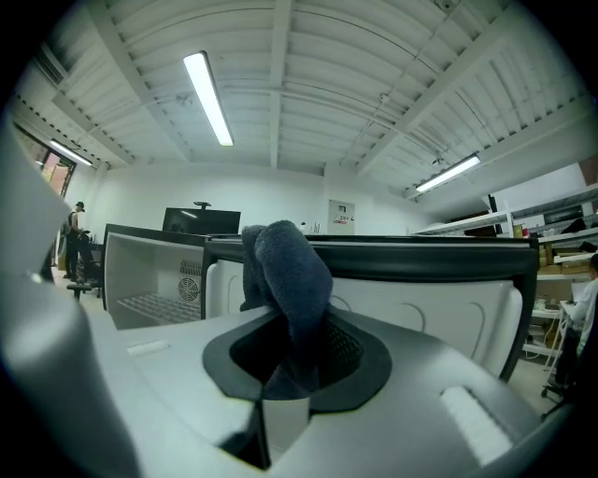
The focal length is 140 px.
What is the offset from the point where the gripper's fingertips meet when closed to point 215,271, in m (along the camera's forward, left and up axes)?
(0.067, 0.111, 0.005)

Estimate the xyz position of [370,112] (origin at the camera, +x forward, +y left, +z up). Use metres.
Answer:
(1.266, -0.822, 1.483)

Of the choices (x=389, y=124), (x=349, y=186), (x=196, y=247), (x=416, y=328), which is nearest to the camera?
(x=416, y=328)

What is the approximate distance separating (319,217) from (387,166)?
1567 mm

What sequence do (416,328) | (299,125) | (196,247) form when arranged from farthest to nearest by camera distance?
(299,125) → (196,247) → (416,328)

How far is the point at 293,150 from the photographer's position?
7.052 feet

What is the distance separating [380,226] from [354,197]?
0.763m

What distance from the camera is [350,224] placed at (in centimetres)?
231.5

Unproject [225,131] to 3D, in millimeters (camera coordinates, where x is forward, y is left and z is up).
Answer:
(1299, 883, 1221)

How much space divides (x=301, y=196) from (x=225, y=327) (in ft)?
8.135

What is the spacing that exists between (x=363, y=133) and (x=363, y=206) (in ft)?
3.965

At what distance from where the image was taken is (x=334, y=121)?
152.6 cm

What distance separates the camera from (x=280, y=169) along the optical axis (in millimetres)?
2445

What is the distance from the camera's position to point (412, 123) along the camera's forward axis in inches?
43.26

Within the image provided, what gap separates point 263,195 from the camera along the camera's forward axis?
232.3cm

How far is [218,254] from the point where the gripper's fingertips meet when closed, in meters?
0.132

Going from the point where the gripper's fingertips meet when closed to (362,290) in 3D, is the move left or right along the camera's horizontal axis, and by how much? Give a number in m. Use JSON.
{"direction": "right", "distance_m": 0.057}

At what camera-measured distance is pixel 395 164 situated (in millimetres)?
2057

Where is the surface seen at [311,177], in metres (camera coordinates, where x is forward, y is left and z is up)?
(2.514, -0.184, 1.087)

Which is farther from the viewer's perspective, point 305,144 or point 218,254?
point 305,144

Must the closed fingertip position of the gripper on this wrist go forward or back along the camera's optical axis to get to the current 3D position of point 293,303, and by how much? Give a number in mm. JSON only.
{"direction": "back", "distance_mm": 26}

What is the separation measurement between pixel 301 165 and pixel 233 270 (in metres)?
2.742

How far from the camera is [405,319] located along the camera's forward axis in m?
0.088

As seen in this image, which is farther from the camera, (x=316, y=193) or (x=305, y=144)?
(x=316, y=193)

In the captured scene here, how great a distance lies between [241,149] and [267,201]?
102.6cm

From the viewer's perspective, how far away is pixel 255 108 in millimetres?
1354

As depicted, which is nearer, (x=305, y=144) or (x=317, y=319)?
(x=317, y=319)
